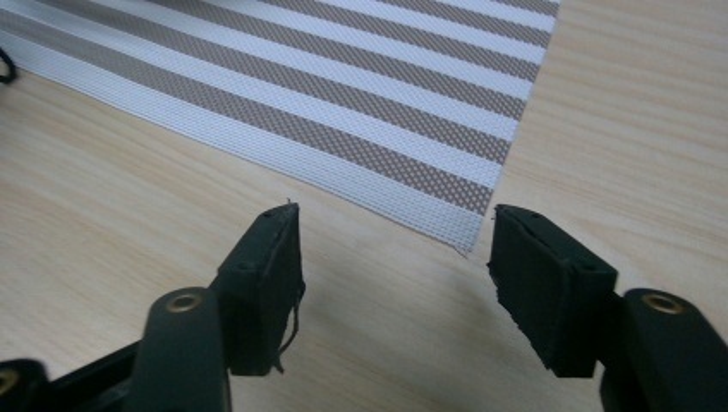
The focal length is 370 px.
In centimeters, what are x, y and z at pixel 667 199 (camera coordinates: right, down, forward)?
(10.5, -0.2, 12.7)

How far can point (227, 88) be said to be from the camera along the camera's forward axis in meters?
0.15

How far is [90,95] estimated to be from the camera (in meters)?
0.15

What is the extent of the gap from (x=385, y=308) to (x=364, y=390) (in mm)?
23

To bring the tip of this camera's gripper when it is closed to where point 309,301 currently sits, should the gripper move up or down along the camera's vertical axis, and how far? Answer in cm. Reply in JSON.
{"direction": "down", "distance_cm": 2.3}

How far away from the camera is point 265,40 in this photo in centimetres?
16.8

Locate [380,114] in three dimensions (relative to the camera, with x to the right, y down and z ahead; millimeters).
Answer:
(7, -36, 147)

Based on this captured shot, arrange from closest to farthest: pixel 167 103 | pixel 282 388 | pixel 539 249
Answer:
pixel 539 249 < pixel 282 388 < pixel 167 103

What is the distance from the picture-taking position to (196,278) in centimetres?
11.8

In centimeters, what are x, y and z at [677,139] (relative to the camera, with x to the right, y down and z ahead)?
(11.8, -2.5, 13.9)

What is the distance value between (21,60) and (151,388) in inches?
7.64

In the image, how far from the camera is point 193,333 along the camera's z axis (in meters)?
0.06

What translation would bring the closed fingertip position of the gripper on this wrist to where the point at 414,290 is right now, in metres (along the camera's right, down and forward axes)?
(0.007, 0.020, 0.002)

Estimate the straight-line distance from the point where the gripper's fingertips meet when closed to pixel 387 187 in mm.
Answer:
23

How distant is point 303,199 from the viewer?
0.13 metres

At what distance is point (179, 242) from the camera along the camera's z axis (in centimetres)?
12.3

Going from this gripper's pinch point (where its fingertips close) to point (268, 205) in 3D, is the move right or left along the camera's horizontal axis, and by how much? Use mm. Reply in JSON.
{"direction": "left", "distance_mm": 42}

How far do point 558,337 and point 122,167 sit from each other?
0.15 meters

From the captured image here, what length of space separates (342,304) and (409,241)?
30 millimetres

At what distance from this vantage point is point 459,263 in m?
0.12

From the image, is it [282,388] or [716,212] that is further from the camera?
[716,212]

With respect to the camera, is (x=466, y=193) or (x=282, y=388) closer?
(x=282, y=388)

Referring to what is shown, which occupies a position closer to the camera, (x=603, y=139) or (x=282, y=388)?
(x=282, y=388)

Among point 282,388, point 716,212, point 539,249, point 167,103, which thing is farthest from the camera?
point 167,103

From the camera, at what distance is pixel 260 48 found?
0.543ft

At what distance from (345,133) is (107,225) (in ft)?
0.29

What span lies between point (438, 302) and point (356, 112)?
0.08 m
